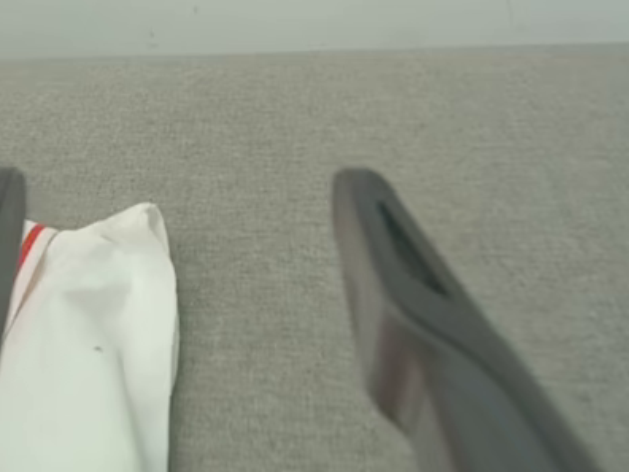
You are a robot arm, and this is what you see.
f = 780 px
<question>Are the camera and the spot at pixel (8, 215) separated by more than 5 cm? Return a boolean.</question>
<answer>true</answer>
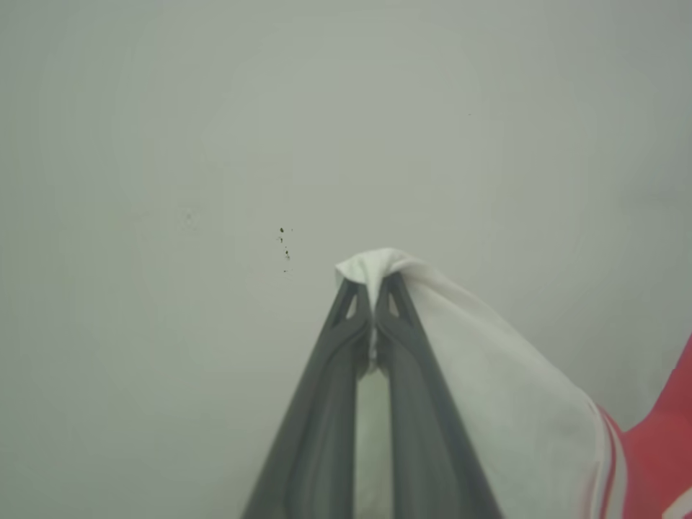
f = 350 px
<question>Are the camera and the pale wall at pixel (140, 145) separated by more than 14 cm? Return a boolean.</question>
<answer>true</answer>
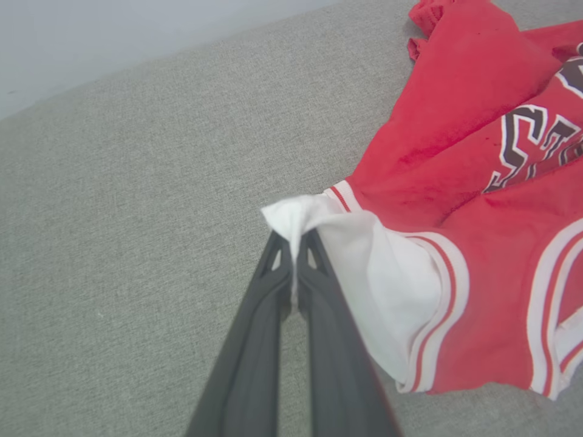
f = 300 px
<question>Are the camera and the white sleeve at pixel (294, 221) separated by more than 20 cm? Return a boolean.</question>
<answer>false</answer>
